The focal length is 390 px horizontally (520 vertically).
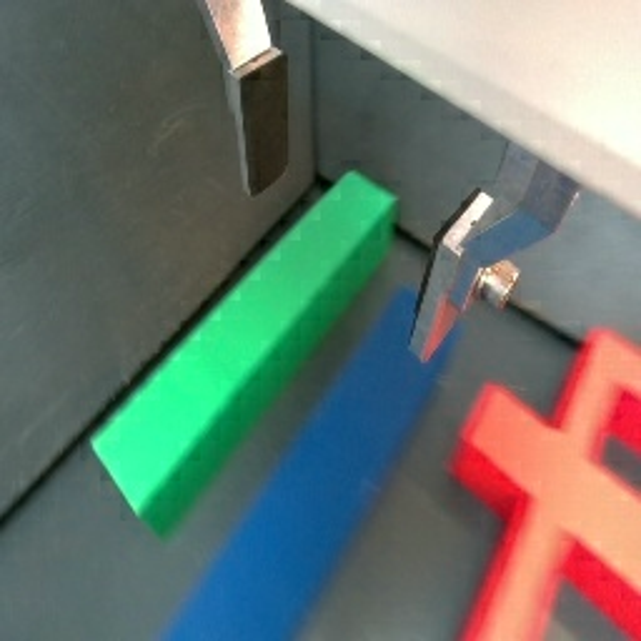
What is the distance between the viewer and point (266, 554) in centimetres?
15.5

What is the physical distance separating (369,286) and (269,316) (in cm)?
8.6

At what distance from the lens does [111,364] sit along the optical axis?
22.2 centimetres

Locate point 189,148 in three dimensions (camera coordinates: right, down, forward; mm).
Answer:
(-80, -85, 253)

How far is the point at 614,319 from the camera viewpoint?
0.753 feet

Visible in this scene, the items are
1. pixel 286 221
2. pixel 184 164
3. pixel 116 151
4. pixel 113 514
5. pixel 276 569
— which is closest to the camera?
pixel 276 569

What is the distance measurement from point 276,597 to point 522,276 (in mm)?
207

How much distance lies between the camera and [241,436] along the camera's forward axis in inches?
8.46

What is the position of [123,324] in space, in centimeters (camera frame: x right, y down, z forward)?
(-11.0, 0.0, 22.6)

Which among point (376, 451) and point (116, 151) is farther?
point (116, 151)

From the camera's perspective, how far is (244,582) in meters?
0.150

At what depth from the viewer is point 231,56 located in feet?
0.462

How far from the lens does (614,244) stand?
0.744 ft

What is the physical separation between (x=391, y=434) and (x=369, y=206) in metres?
0.120

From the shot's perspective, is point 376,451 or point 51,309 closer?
point 376,451

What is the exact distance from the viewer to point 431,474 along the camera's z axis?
0.207m

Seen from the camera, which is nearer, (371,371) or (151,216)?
(371,371)

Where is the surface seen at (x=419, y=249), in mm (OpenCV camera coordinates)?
(77, -40, 284)

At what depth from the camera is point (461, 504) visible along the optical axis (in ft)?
0.654

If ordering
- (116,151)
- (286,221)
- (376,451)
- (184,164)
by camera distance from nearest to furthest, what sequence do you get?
(376,451), (116,151), (184,164), (286,221)

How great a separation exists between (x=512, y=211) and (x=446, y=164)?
188 mm

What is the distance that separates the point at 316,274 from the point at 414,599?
134 millimetres

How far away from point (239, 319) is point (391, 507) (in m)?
0.108
